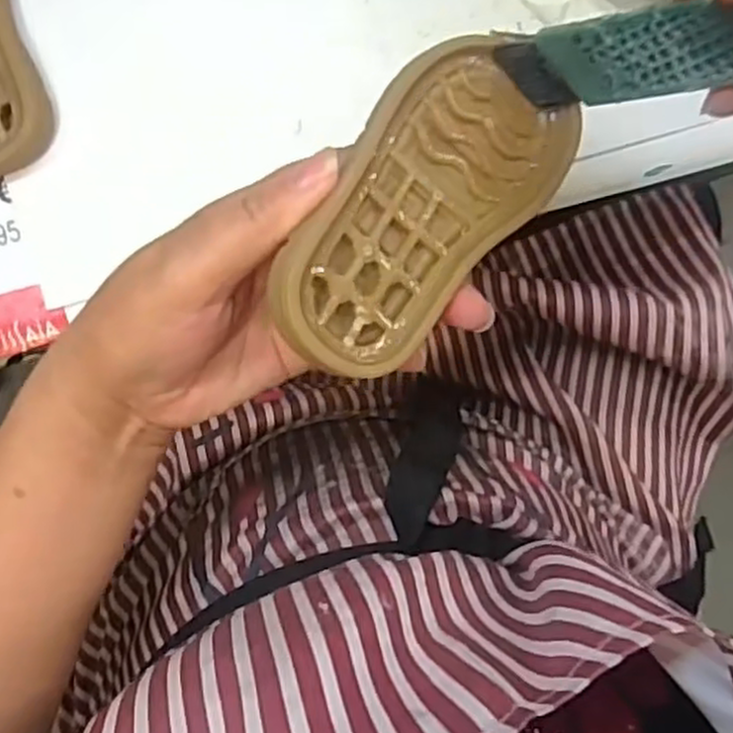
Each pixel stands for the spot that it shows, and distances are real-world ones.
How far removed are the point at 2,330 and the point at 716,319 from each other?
0.380 metres

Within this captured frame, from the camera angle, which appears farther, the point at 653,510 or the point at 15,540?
the point at 653,510

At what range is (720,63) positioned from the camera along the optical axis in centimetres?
22.7

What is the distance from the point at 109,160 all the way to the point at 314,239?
159 mm

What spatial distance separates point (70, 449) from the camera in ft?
0.897

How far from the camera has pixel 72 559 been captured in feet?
0.940

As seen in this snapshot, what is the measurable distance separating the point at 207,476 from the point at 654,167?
29.8 centimetres

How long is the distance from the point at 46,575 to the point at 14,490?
34mm

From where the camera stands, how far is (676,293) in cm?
45.1

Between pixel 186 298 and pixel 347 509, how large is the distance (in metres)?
0.148

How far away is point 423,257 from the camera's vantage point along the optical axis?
25.5 cm

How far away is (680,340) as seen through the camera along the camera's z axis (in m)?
0.442

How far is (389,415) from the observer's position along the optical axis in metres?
0.446

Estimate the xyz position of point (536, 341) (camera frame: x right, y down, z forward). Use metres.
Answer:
(0.119, -0.017, 0.516)

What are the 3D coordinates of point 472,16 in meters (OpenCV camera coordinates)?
(0.051, -0.165, 0.355)

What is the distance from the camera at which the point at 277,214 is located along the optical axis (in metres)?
0.235

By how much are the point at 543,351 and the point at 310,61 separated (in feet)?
0.845

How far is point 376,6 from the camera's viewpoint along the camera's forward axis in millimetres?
345

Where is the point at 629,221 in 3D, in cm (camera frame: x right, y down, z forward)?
(17.6, -9.6, 49.1)
